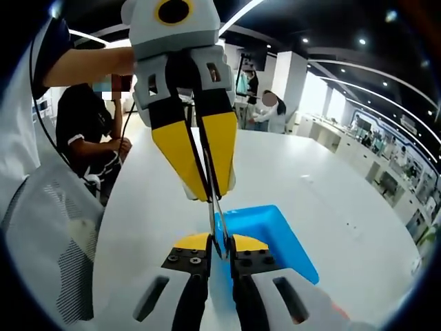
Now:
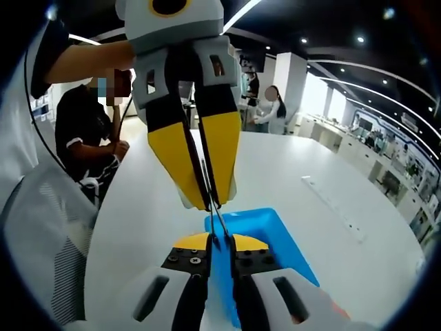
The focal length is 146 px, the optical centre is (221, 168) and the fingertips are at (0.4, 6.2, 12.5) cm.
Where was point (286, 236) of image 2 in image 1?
[289, 233]
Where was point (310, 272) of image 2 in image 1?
[312, 268]
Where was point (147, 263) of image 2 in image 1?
[149, 261]
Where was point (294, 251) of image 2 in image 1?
[297, 248]
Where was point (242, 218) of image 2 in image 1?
[244, 215]
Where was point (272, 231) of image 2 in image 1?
[275, 228]
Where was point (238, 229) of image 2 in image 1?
[240, 226]
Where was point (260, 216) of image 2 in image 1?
[263, 212]
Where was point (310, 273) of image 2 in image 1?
[312, 269]
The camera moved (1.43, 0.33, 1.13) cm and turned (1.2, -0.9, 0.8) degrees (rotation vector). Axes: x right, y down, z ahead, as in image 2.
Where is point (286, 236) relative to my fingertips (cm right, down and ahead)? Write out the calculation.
In image 1: (289, 233)
Lens distortion: too large to triangulate
Depth ≈ 19.3 cm
Right of the camera ≈ 10.0 cm
Down from the camera ≈ 10.5 cm
Offset = (right, down, depth) - fingertips = (10.0, 10.5, 19.3) - (0.4, 6.2, 12.5) = (9.6, 4.3, 6.8) cm
Would closing now pinch that exact spot? no
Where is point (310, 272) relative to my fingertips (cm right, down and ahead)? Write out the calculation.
In image 1: (312, 268)
Lens distortion: too large to triangulate
Depth ≈ 13.2 cm
Right of the camera ≈ 11.9 cm
Down from the camera ≈ 14.0 cm
Offset = (right, down, depth) - fingertips = (11.9, 14.0, 13.2) - (0.4, 6.2, 12.5) = (11.5, 7.8, 0.7) cm
Would closing now pinch that exact spot? no
